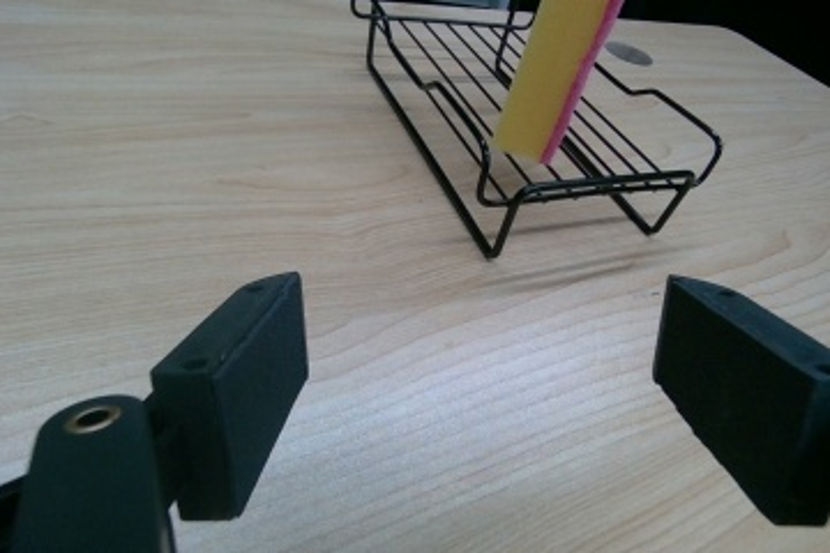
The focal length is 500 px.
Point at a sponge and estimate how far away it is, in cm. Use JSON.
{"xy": [547, 100], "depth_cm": 21.9}
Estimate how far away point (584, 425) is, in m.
0.191
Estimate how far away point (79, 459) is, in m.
0.053
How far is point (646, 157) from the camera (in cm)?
33.5
